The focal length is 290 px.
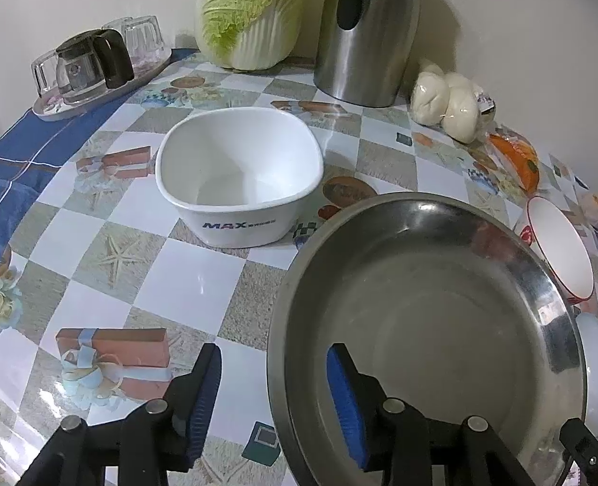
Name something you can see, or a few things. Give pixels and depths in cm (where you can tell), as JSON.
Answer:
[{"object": "bench", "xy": [196, 282], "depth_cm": 19.5}, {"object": "white square bowl", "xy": [239, 182], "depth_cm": 25.0}, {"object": "steel jug", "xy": [368, 29]}, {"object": "steel basin", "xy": [430, 311], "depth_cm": 17.7}, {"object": "cabbage", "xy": [251, 5]}]

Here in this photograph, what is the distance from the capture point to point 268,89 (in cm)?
36.2

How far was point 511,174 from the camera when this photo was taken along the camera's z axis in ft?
1.106

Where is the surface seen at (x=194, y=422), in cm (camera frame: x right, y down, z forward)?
(-2.8, 4.8, 6.5)

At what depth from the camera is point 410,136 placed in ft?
1.098

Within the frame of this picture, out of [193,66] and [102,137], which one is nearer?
[102,137]

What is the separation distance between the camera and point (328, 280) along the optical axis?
16.1 centimetres

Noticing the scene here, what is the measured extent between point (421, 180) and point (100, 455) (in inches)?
12.67

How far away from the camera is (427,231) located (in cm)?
19.3

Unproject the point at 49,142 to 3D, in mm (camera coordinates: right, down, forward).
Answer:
(-333, -154, 276)

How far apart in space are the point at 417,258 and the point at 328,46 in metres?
0.306

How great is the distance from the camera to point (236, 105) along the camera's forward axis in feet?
1.077

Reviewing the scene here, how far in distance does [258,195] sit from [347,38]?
24.8cm

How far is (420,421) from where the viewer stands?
64 mm

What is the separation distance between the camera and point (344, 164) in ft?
0.923

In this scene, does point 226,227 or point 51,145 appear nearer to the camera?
point 226,227

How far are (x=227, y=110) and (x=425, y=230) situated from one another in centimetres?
17.3
